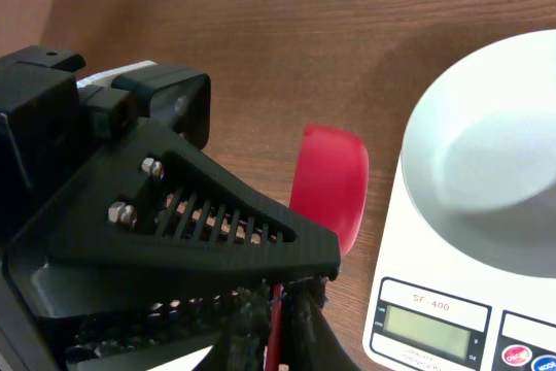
Could you tell me how far to the left or right the scale seen at <492, 300> is from the fingers in cm? Use signs: + is right. Answer: 12.9
How far forward is the scale seen at <492, 300>, measured from the fingertips along where the gripper points in cm? Answer: 8.5
